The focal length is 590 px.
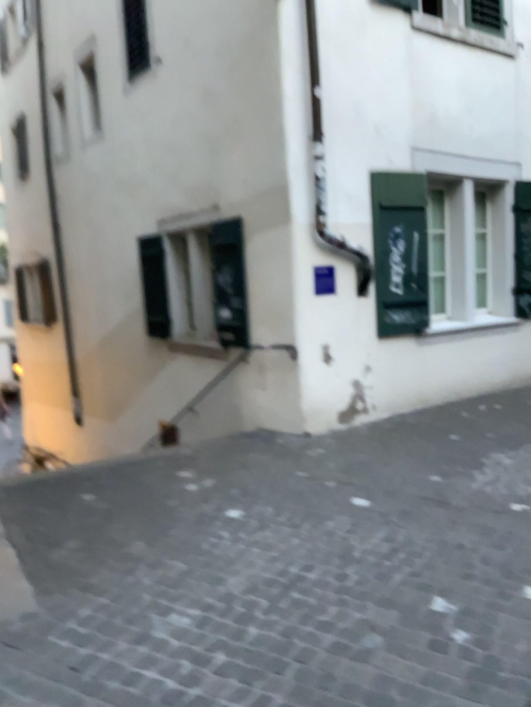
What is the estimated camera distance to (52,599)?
2.79 meters

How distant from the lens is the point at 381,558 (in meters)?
3.06

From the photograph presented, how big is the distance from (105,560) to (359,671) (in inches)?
61.8

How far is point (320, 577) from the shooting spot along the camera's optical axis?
2873 mm

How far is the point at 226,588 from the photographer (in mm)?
2797

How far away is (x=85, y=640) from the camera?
2.42 meters

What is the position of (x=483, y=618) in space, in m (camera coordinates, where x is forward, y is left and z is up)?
(2.51, -0.93, -1.16)

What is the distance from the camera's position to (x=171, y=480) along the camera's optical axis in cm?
453

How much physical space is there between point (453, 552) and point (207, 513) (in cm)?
150

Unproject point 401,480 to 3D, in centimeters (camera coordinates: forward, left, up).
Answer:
(424, -98, -96)

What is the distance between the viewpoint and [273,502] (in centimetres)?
390

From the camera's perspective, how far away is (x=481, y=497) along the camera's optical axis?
3.91 meters

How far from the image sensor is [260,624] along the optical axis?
2486 mm

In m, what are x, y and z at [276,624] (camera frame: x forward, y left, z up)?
(2.48, -0.05, -1.16)
